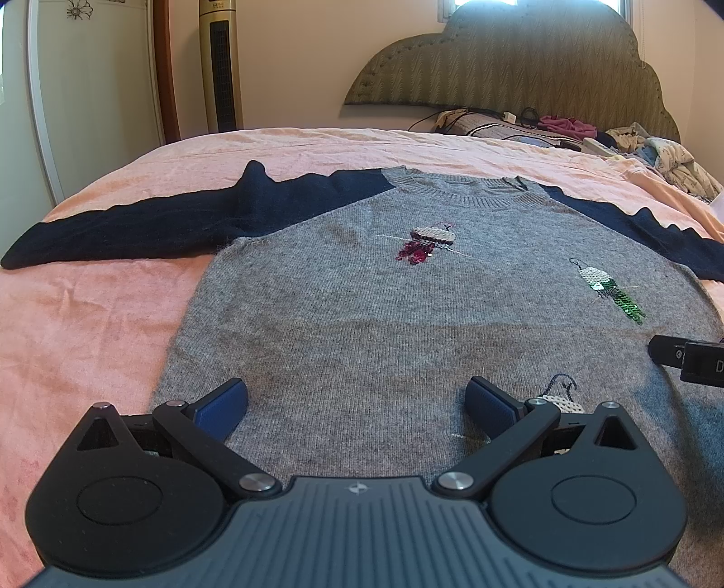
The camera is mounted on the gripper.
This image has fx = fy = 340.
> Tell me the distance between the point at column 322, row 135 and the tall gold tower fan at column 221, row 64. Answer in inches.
28.1 inches
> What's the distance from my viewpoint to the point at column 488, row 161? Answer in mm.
445 millimetres
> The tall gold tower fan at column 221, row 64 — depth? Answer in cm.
86.6 centimetres
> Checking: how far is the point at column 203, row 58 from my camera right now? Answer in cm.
85.2 centimetres
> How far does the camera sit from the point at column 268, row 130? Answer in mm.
600 millimetres
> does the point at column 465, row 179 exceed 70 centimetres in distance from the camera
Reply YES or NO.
NO
